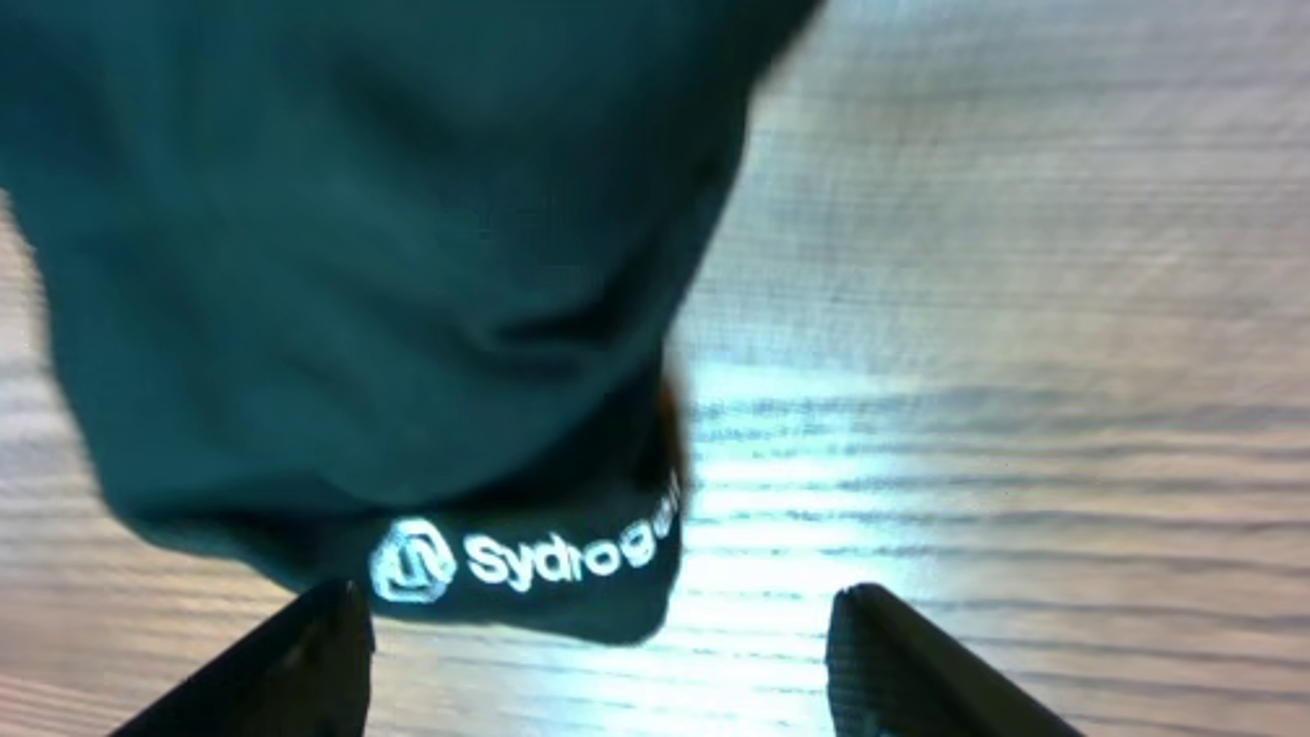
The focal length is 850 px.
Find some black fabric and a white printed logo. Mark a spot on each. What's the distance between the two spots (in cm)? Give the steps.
Black fabric: at (339, 84), depth: about 15.9 cm
White printed logo: at (410, 563), depth: about 17.3 cm
Offset in the image plane: about 9.5 cm
Depth offset = 17.3 - 15.9 = 1.4 cm
Total distance = sqrt(offset in the image plane^2 + depth offset^2) = sqrt(9.5^2 + 1.4^2) = 9.6 cm
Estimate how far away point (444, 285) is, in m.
0.16
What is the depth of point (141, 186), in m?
0.18
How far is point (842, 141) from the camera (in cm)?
15.3
